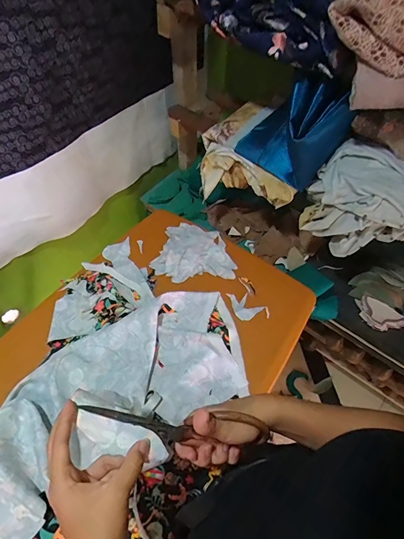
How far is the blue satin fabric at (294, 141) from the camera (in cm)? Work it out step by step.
Edge pixels: (336, 82), (265, 171)
Physical size ≈ 22.4 cm
Apparent size = √((336 - 265)² + (171 - 82)²) = 114 px
Focal length ≈ 330 px
Depth = focal length · physical size / apparent size = 330 · 22.4 / 114 = 64.8 cm
